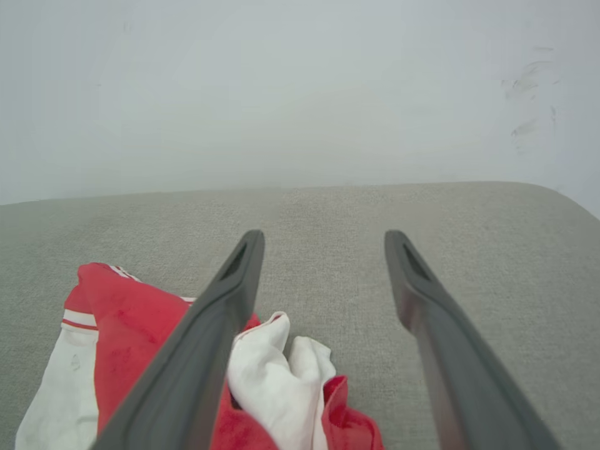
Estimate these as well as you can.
Checking: how far is the spot at column 308, row 77 from my camera right now? -> 584 millimeters
Locate the garment and estimate the distance from the camera (millimetres). -> column 133, row 324, 238 millimeters
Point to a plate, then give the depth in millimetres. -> No plate in view
